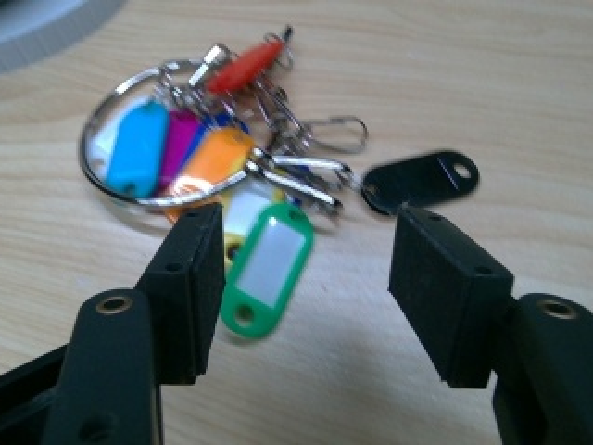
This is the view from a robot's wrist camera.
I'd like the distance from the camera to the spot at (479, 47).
203 mm.
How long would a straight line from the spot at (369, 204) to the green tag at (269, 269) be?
46 mm.
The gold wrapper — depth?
Gold wrapper not visible.
